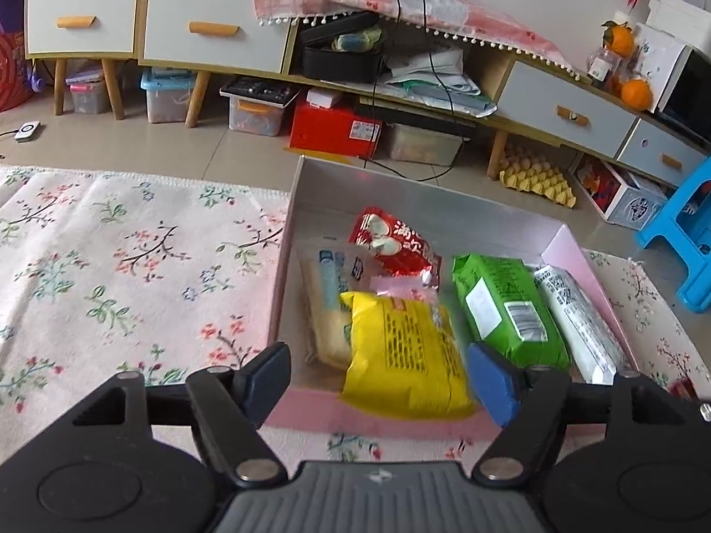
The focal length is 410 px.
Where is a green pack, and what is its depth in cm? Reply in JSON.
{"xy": [507, 313], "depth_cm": 24.6}
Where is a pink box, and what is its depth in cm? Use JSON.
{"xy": [328, 198], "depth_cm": 32.5}
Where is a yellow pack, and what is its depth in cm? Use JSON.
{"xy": [405, 370], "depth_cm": 16.9}
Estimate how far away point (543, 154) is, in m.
1.387
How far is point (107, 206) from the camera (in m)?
0.264
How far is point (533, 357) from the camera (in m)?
0.232
